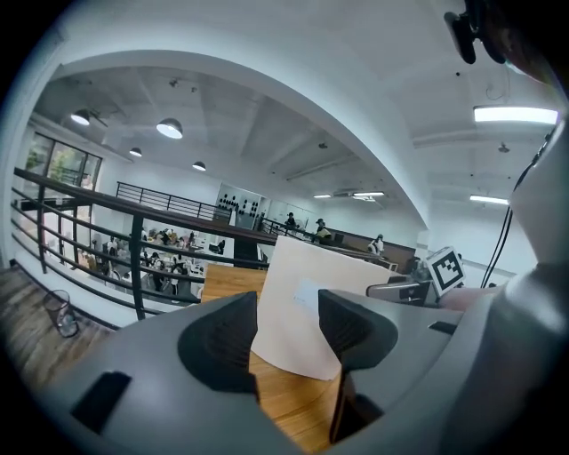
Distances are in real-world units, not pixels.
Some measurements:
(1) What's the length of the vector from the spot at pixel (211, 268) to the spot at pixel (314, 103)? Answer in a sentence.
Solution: The segment joining the spot at pixel (211, 268) and the spot at pixel (314, 103) has a length of 1.417 meters.
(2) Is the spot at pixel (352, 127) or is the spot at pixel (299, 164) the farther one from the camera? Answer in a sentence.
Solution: When the spot at pixel (352, 127) and the spot at pixel (299, 164) are compared by camera distance, the farther is the spot at pixel (299, 164).
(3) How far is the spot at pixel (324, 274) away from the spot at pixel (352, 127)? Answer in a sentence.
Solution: The 3D distance between the spot at pixel (324, 274) and the spot at pixel (352, 127) comes to 1.472 meters.
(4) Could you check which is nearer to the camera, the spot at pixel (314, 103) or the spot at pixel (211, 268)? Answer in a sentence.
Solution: Of the spot at pixel (211, 268) and the spot at pixel (314, 103), the one nearer the lens is the spot at pixel (211, 268).
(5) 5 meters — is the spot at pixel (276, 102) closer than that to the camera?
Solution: Yes
